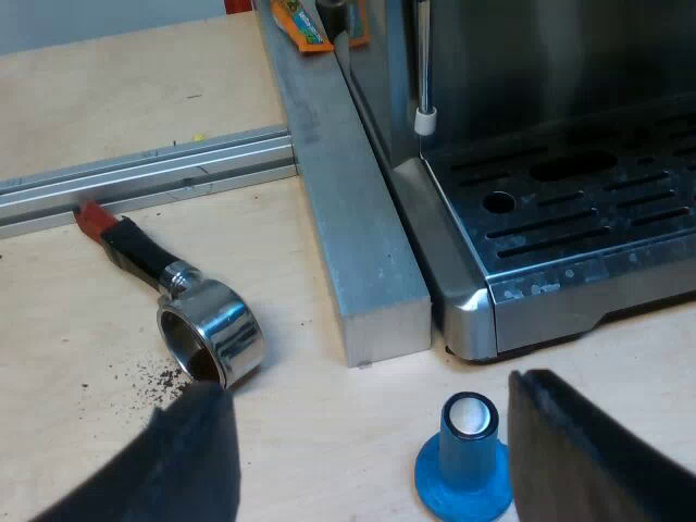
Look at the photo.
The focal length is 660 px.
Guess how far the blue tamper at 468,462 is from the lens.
30.0 centimetres.
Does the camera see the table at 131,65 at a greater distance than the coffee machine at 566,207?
Yes.
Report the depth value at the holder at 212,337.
35.1 centimetres.
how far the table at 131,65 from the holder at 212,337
41.5 centimetres.
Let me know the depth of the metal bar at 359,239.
39.5 centimetres.
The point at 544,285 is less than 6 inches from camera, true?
No.
